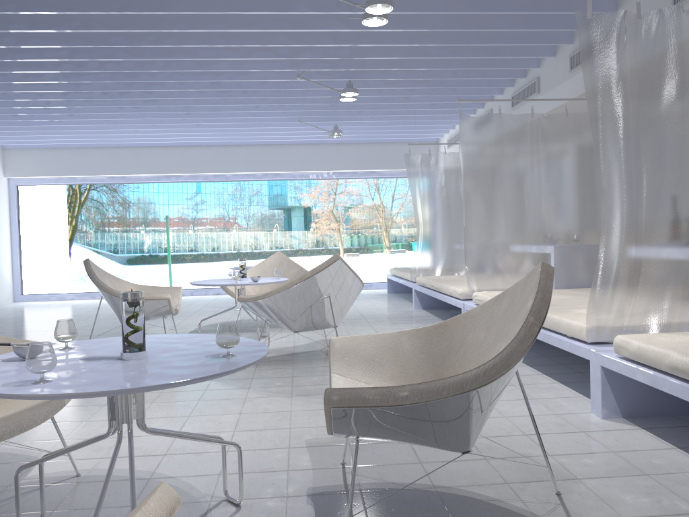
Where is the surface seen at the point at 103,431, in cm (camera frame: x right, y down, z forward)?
(-111, 80, 275)

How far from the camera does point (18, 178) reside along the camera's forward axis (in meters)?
9.59

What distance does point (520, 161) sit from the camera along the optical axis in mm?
4987

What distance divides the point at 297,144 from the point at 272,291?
6.14 metres

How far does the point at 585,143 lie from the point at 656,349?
3109 mm

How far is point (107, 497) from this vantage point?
6.61ft

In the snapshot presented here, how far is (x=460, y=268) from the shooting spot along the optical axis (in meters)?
7.23

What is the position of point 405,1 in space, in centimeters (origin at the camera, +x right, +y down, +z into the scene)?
(43, -183, 424)

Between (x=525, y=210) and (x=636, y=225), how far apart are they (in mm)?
2228

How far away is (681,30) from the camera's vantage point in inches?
107

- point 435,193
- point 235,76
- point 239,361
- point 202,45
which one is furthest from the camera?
point 435,193

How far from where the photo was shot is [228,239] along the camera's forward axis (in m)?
11.5

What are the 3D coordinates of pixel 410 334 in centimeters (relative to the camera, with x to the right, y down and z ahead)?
(26, 30, 232)

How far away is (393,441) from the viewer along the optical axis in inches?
66.5

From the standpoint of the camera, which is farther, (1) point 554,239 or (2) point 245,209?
(2) point 245,209

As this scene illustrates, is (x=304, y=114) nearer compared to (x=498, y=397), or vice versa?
(x=498, y=397)

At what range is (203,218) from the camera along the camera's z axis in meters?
11.5

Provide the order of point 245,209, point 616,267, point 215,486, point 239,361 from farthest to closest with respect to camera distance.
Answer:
point 245,209 > point 616,267 > point 215,486 > point 239,361

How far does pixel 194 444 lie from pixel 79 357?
981mm

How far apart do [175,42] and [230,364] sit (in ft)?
13.1

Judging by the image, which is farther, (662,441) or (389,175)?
(389,175)

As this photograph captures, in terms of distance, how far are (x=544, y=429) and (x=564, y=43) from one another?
3687 millimetres

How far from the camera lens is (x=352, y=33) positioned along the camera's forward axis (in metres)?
4.91
